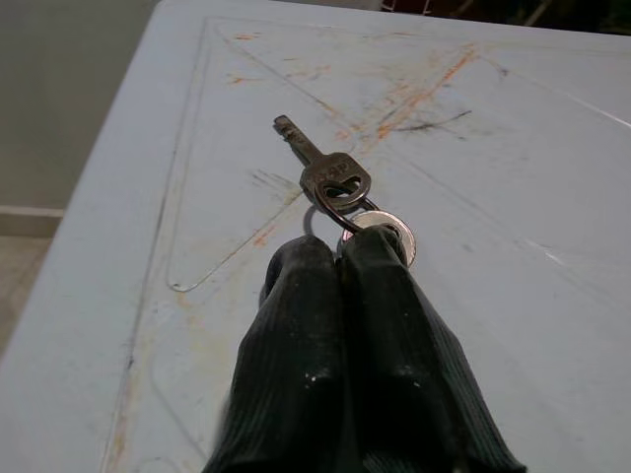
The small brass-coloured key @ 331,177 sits 13 cm from the camera.
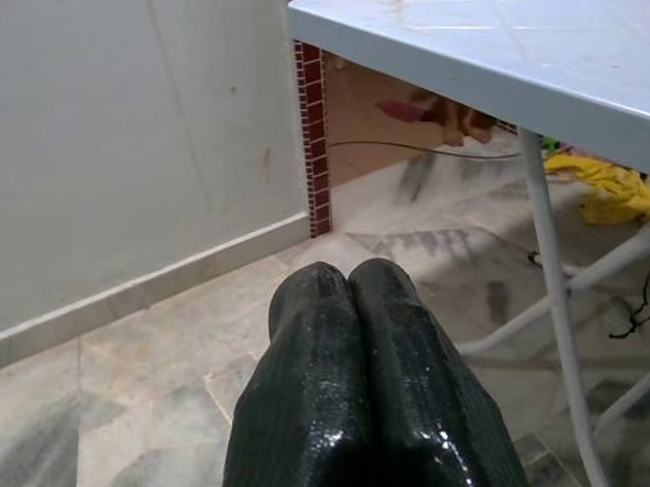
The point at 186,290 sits 129 cm from the camera.
